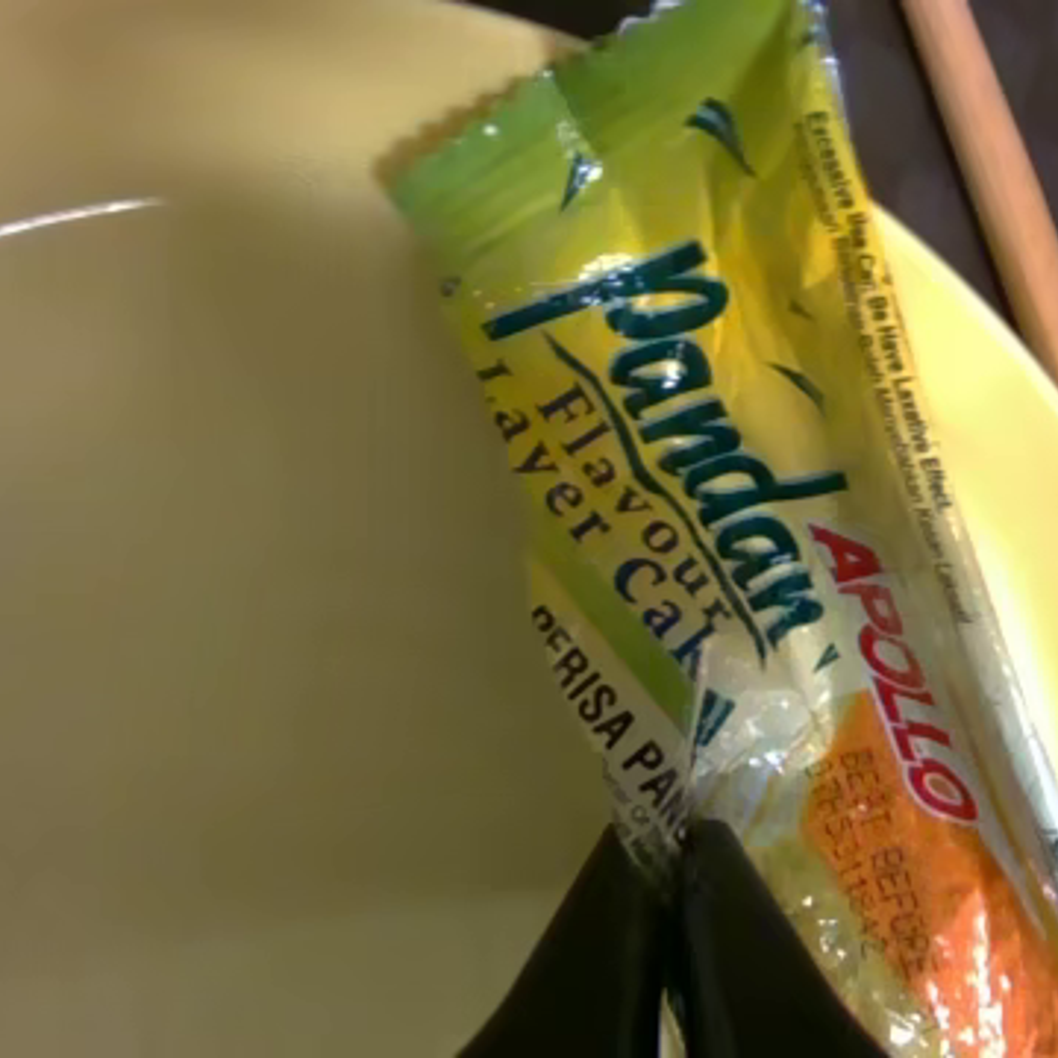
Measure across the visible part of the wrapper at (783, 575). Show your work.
Physical size ≈ 4.3 cm
Endpoints: (546, 657), (958, 516)
Size in the image = sqrt((958 - 546)^2 + (657 - 516)^2) = 435 px
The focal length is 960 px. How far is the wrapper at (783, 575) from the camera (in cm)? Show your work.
Distance = focal length * physical size / size in the image = 960 * 4.3 / 435 = 9.5 cm
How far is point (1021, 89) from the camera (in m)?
0.121
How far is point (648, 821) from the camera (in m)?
0.091
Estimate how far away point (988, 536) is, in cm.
10.5
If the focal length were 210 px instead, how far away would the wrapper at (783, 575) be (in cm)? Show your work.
Distance = focal length * physical size / size in the image = 210 * 4.3 / 435 = 2.1 cm
